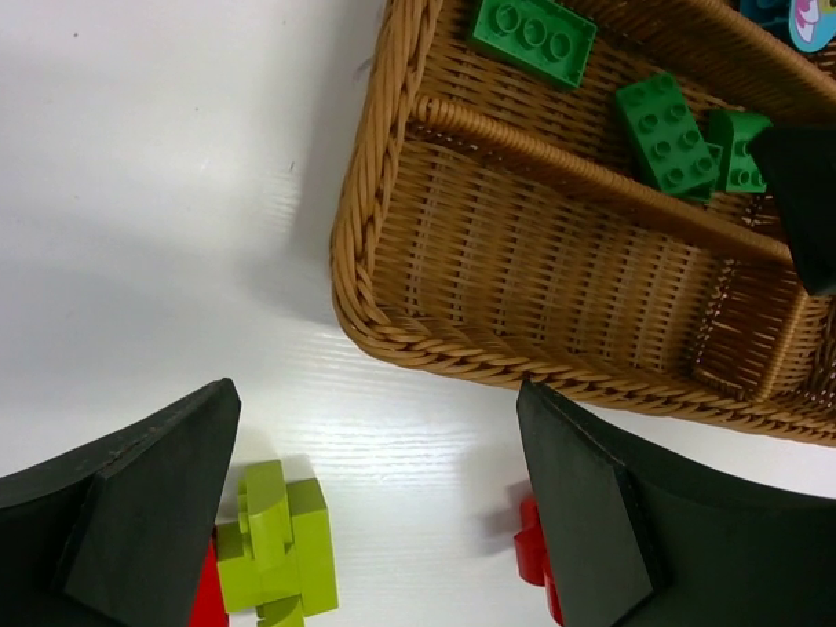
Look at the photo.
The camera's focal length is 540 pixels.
Which lies nearer to the arm's fingertips, the wicker tray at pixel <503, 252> or the red lego at pixel <210, 622>?
A: the wicker tray
B: the red lego
A
